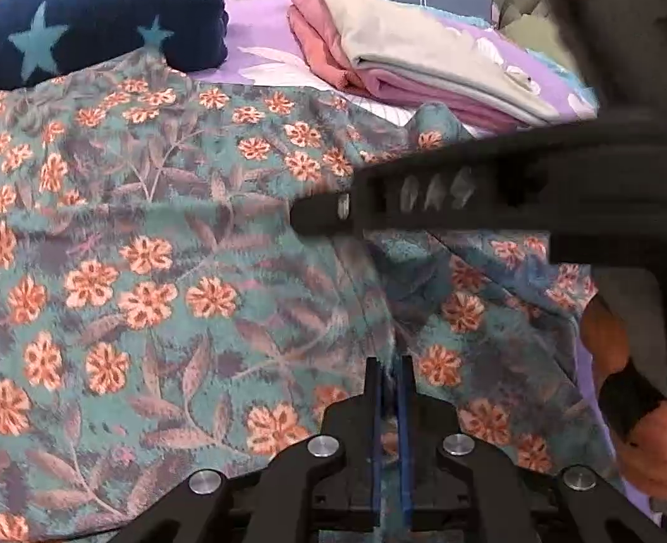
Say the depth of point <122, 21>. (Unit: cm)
19.6

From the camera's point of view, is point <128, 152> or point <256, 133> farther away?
point <256, 133>

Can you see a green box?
no

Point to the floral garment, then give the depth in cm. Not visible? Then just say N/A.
<143, 252>, 13.7 cm

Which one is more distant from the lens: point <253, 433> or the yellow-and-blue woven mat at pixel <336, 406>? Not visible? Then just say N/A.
N/A

